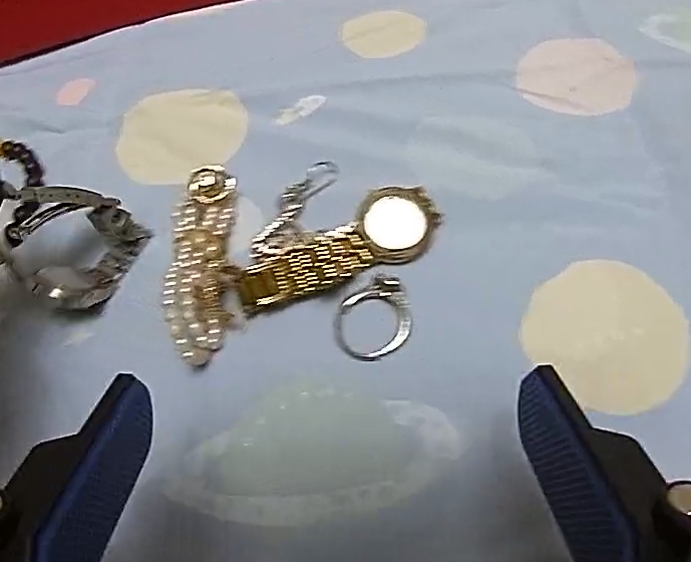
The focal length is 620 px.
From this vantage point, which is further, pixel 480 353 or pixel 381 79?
pixel 381 79

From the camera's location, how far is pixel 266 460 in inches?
6.01

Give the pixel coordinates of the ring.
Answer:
[375,317]

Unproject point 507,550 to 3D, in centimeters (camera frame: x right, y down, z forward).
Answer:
(3.8, 6.4, 13.2)

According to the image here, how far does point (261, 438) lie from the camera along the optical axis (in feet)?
0.51

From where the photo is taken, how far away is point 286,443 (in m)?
0.15

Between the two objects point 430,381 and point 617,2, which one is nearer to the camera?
point 430,381

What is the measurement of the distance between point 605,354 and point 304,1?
0.646ft

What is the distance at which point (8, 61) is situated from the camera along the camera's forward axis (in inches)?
10.85

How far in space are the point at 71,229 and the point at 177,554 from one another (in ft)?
0.39

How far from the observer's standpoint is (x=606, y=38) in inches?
8.50

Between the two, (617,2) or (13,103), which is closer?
(617,2)

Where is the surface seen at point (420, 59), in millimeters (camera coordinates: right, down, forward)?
(29, -83, 223)

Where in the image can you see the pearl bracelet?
[199, 273]

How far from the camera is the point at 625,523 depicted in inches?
2.91

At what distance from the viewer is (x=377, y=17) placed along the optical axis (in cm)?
24.1

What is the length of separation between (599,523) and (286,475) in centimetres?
8.8

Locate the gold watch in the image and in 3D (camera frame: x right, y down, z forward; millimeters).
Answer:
(393, 222), at (14, -17, 180)

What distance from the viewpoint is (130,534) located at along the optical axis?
14.5 centimetres

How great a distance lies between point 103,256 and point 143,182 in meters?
0.03
